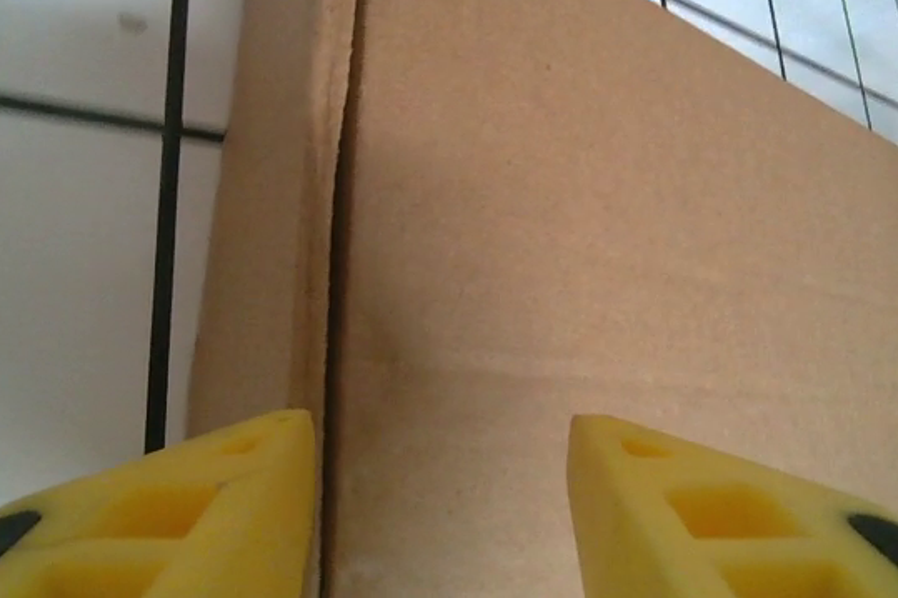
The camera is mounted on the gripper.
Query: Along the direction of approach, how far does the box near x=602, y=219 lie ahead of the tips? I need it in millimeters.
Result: I'd say 71 mm.
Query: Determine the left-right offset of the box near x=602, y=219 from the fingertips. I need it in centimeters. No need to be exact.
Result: Roughly 4 cm to the right.
